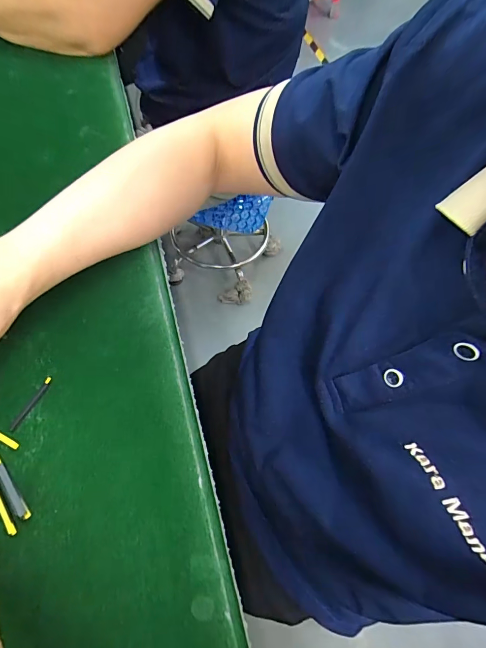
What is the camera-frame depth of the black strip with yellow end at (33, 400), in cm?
24.6
